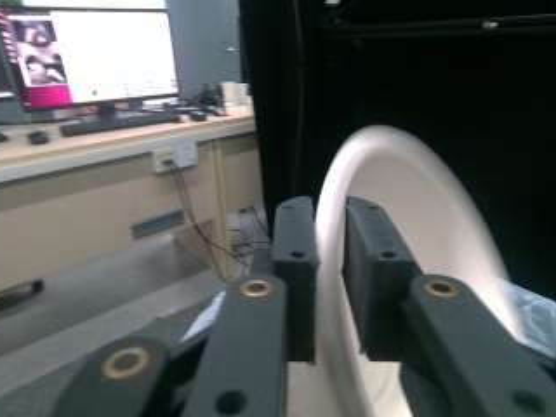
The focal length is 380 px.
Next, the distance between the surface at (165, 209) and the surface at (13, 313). About 81.2 cm, straight-line.
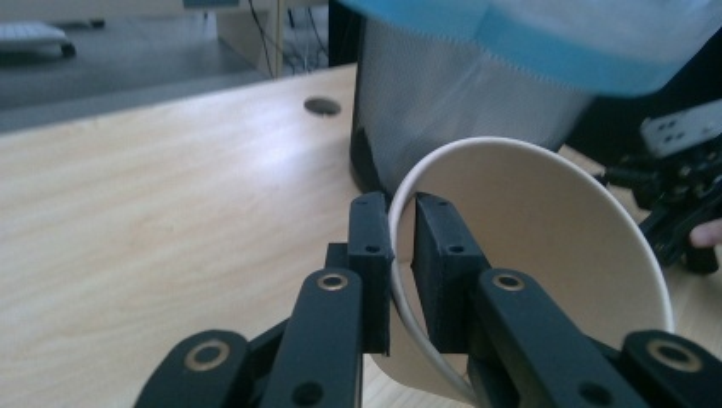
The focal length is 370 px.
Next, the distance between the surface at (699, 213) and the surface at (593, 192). About 26.4 cm, straight-line.
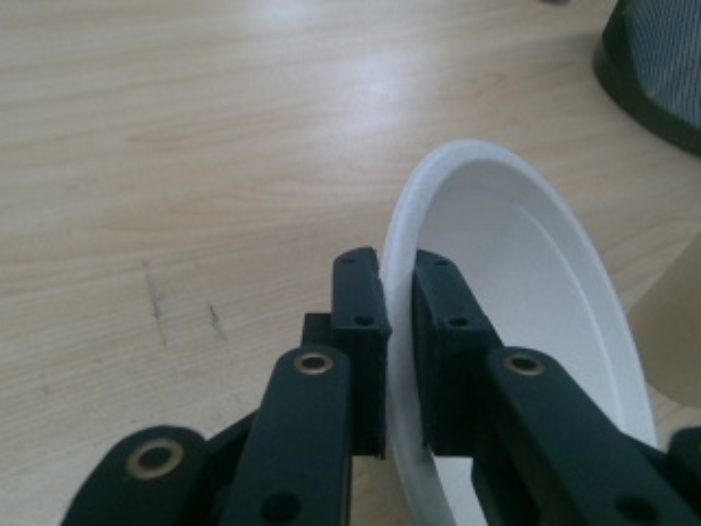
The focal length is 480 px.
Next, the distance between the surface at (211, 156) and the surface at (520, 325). About 17.2 cm, straight-line.
